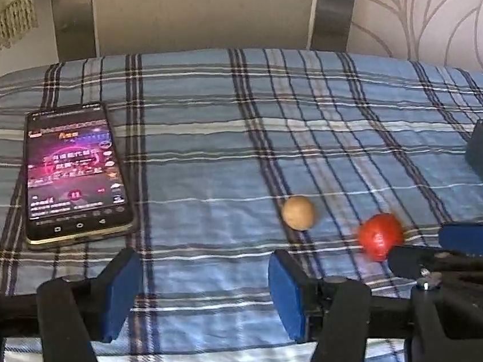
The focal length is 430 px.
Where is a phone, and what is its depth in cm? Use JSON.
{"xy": [77, 196], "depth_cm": 29.0}
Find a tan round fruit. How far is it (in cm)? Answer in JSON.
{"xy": [299, 212], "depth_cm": 27.7}
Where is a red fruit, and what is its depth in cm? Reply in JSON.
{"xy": [381, 233], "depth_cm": 25.3}
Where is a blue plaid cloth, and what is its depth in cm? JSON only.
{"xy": [220, 135], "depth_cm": 36.6}
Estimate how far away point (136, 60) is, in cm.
42.6
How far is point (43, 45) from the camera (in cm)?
51.4
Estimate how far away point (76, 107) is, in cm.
38.3
